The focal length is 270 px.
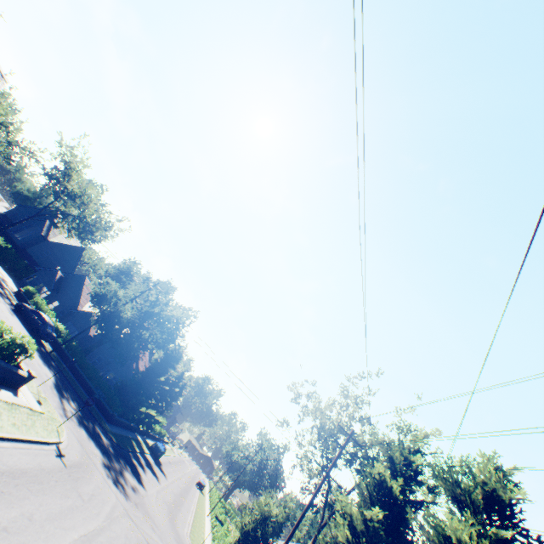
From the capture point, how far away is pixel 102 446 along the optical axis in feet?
65.0

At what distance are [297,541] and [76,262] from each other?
81.0m

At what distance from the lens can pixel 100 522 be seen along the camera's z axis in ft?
39.0

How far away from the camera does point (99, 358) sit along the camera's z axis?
1882 inches

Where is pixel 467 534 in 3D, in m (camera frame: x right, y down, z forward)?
(6.12, 8.19, 8.49)

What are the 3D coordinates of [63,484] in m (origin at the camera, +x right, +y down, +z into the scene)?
(-8.76, 8.94, 11.41)

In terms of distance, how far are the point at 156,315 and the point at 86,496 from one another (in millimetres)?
22714

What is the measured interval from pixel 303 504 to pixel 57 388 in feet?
287

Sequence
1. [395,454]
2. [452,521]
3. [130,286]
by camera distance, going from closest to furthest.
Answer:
[452,521] < [395,454] < [130,286]

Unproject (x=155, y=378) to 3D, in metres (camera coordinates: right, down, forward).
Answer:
(-13.86, 12.65, 32.25)

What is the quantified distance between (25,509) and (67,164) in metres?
45.7

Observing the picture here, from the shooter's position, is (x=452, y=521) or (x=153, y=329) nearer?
(x=452, y=521)

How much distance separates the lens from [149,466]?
29.5 meters

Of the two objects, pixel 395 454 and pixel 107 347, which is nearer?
pixel 395 454

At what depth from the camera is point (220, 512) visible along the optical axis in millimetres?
37281

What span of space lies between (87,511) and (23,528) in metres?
4.80

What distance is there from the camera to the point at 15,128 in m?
57.4

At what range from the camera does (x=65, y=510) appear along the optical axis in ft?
33.5

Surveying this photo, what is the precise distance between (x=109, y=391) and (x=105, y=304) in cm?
985

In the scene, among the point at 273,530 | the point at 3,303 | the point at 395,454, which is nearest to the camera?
the point at 395,454

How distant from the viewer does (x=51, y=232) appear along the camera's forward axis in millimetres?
48156

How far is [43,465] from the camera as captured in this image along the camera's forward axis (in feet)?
36.7

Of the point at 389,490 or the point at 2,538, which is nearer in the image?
the point at 2,538
